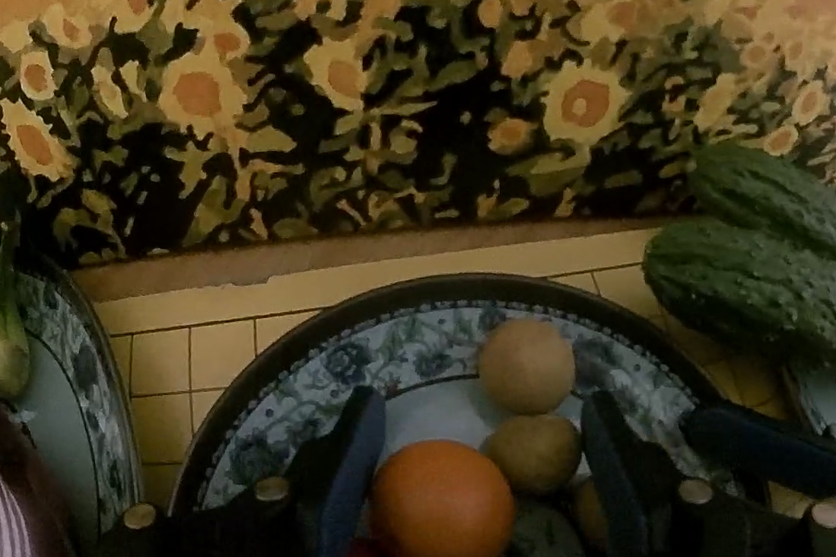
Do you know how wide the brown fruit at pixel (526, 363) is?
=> Just about 2.5 centimetres.
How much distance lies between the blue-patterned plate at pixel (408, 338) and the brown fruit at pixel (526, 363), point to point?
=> It comes to 3.7 centimetres.
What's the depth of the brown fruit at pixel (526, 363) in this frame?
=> The brown fruit at pixel (526, 363) sits about 11.6 centimetres away.
